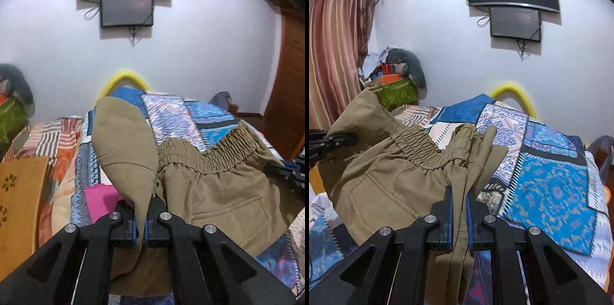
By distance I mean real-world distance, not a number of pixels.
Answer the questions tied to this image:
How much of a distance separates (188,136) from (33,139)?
670mm

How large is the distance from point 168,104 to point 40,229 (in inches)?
22.41

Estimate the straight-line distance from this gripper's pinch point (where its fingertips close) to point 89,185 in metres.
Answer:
0.24

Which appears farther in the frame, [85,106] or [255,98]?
[255,98]

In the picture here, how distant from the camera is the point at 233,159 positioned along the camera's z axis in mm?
209

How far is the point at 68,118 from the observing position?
61.4 cm

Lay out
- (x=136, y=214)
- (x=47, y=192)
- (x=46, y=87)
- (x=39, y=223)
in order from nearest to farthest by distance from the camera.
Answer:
(x=136, y=214) < (x=39, y=223) < (x=47, y=192) < (x=46, y=87)

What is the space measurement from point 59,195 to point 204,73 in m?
1.52

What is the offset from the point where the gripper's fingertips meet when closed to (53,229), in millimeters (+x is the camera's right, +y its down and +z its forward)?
(-209, 142, 104)

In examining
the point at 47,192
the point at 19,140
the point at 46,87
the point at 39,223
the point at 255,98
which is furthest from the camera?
the point at 255,98

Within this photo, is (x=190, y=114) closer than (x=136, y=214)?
No

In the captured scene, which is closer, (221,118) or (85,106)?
(221,118)

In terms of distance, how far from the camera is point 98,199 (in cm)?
29.3

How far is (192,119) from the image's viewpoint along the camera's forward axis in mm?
490

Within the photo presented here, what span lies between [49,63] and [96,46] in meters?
0.42

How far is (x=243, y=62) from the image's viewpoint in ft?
3.96

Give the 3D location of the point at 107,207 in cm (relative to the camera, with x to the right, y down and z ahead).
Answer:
(-9.6, 12.0, 28.5)

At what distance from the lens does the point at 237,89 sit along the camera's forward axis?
147.1cm

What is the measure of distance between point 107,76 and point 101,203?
43.05 inches

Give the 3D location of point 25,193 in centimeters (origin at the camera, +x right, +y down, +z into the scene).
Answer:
(-37.8, 12.7, 29.2)

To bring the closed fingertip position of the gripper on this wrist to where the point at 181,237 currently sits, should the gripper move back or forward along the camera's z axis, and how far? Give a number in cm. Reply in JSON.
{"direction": "back", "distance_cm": 7.2}

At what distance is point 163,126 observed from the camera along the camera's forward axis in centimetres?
42.6

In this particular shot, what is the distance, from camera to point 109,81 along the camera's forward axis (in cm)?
107.8

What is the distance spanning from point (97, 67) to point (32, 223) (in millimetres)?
1147

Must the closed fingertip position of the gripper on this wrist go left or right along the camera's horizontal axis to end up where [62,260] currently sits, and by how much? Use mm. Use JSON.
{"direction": "left", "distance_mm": 23}

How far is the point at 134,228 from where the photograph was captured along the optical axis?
68mm

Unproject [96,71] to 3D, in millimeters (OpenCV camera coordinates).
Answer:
(-446, -665, 986)
